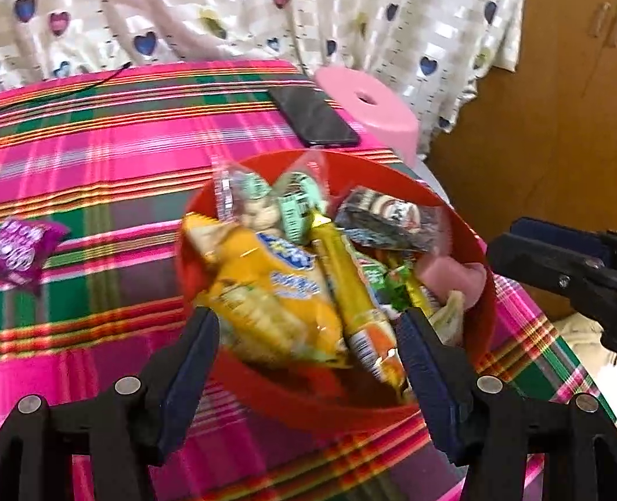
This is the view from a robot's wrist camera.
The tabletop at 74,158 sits 0.308 metres from the camera.
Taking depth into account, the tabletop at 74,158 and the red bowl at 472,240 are 0.387 metres apart.
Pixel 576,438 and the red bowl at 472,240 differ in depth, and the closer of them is pixel 576,438.
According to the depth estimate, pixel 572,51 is 0.600 metres from the camera.
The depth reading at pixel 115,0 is 0.435 metres.
